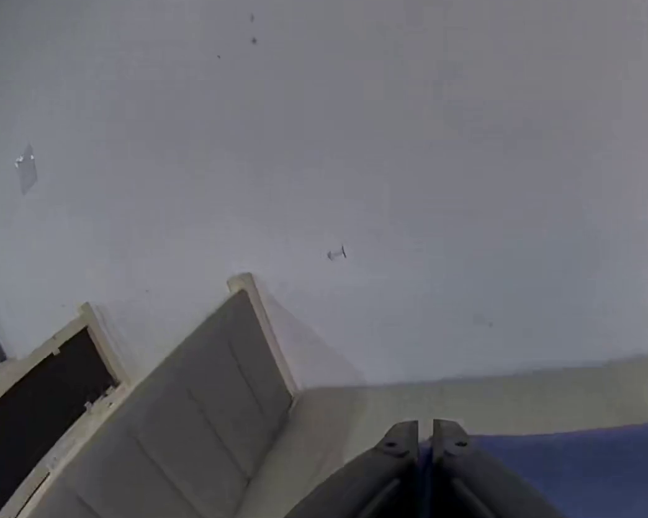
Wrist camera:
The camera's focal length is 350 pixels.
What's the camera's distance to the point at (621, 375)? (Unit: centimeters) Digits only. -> 61.4
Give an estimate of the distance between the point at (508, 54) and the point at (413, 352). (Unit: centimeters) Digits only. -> 74.2
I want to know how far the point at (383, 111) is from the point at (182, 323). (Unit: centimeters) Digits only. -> 89.4
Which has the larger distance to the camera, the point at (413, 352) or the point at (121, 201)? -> point at (121, 201)
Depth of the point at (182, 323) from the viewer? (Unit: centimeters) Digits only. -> 113.0
